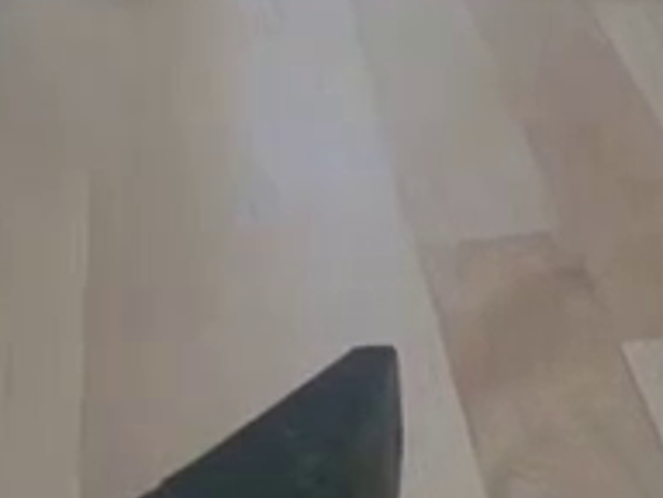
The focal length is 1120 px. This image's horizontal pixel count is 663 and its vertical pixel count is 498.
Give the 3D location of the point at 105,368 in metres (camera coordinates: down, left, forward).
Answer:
(0.030, 0.055, 0.294)

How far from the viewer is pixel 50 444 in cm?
27.7

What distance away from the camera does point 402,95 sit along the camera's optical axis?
385mm

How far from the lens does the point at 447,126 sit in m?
0.373

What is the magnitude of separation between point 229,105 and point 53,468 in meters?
0.150

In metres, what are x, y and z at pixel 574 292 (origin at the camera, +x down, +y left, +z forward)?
(0.012, -0.070, 0.312)

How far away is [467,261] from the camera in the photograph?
32.3 cm

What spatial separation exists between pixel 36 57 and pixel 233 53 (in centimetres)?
6.6

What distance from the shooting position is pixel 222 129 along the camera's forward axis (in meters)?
0.371

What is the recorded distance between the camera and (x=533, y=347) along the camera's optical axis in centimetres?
29.7

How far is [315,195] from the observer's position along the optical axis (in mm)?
345

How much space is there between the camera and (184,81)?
391 millimetres

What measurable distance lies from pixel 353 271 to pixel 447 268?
0.027 metres

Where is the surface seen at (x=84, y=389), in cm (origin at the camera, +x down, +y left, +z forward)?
(3.5, 5.9, 28.9)

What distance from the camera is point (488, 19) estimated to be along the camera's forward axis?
1.389 feet
